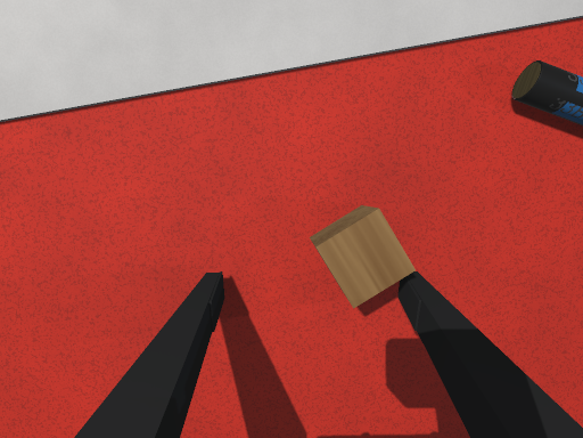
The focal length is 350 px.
The block at pixel (362, 253) is at a depth of 14.5 cm.
The spot at (539, 188) is at a depth of 17.7 cm.
The spot at (55, 220) is at a depth of 16.9 cm.
The spot at (351, 120) is at a depth of 17.1 cm.
The spot at (52, 153) is at a depth of 16.7 cm.
